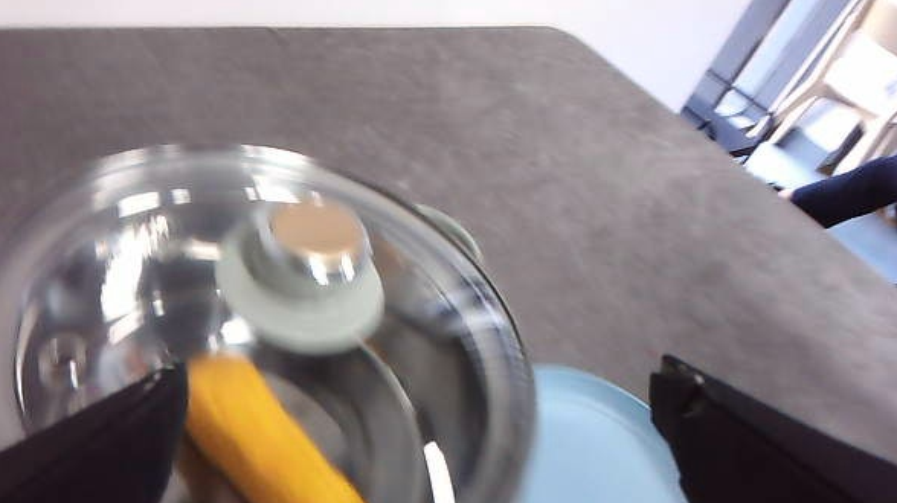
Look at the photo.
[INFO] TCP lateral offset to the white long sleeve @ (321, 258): Not in frame.
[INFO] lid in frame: True.
